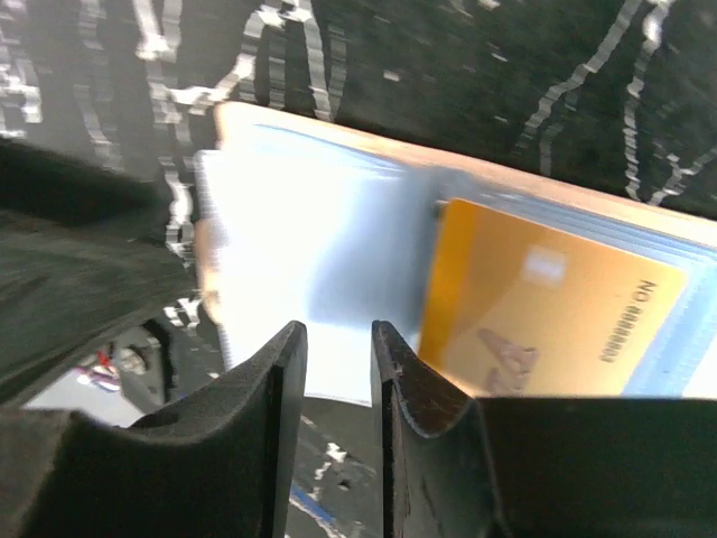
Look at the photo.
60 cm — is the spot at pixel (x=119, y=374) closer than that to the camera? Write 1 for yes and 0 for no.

1

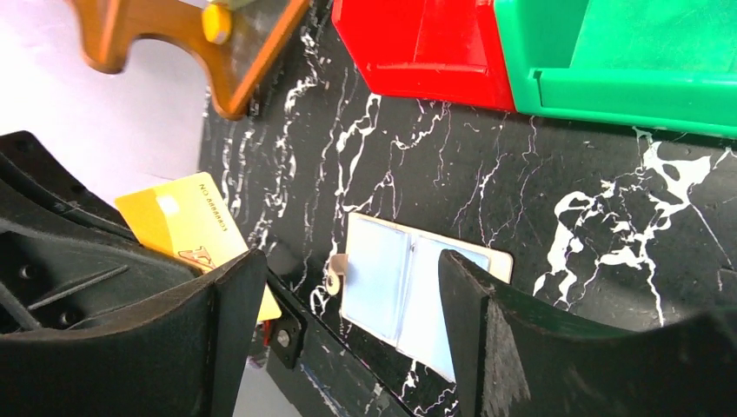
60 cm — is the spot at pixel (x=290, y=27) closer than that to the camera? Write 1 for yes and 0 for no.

1

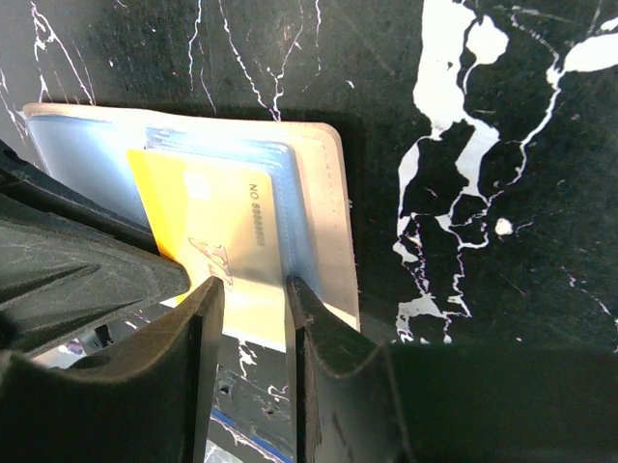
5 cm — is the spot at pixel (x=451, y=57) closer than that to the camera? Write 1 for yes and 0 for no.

0

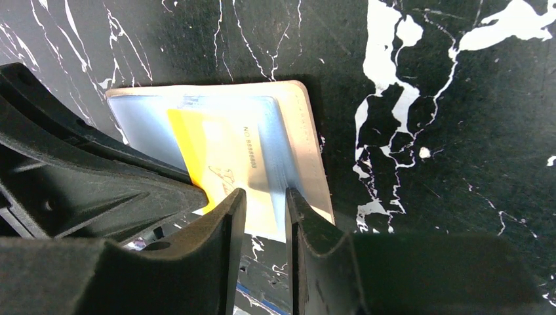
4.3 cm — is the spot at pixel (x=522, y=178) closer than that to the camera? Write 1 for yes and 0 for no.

0

